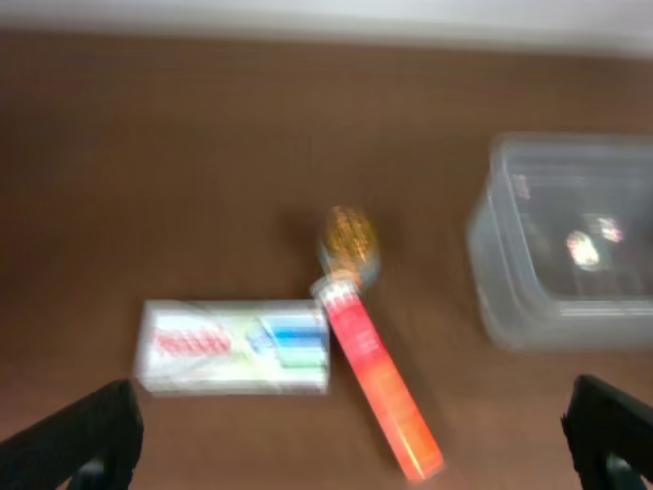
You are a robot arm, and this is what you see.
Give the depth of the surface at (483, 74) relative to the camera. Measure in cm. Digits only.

52.5

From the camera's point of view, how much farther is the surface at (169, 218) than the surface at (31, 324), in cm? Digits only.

5.6

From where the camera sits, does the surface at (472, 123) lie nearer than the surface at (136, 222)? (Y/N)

N.

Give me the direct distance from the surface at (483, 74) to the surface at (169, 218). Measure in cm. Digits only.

39.8

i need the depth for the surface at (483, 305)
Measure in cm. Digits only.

33.8

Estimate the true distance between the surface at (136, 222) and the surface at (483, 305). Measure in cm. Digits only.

30.3

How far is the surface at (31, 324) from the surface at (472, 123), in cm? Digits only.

45.0

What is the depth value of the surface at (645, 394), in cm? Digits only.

31.6

